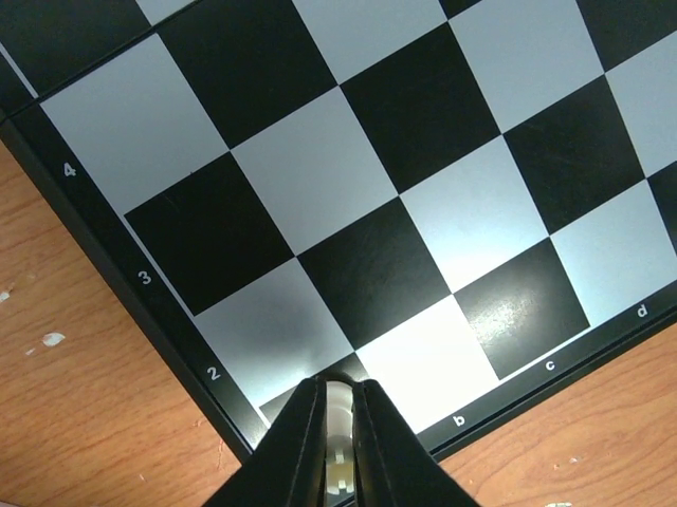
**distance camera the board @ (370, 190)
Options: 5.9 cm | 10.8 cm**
10.8 cm

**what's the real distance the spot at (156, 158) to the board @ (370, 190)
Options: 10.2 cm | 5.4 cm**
5.4 cm

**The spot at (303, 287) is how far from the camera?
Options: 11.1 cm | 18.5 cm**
11.1 cm

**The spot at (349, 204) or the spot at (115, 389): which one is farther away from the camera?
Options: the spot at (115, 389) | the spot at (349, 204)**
the spot at (115, 389)

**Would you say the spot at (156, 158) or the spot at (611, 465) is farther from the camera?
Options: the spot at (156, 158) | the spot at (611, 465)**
the spot at (611, 465)

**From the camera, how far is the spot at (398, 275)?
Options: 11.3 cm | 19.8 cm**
11.3 cm

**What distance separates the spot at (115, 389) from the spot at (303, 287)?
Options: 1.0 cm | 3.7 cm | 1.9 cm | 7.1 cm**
7.1 cm

